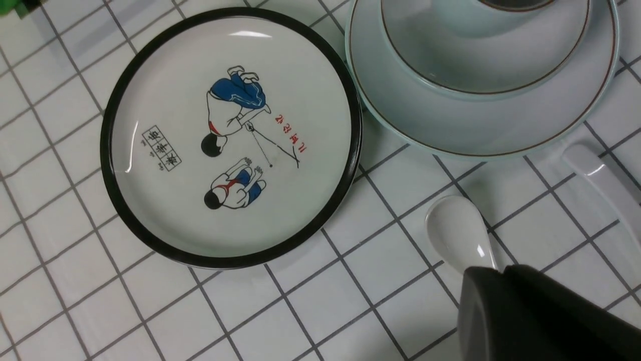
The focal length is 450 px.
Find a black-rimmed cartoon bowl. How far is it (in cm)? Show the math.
Pixel: (230, 137)
Edge pixels: (100, 138), (360, 138)
Size in pixels = 360 - 100 = 260 px
Real size: about 18.6 cm
Distance from the camera = focal length * real size / size in pixels = 450 * 18.6 / 260 = 32.2 cm
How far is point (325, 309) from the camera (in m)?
0.308
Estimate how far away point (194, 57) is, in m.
0.341
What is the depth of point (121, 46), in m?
0.360
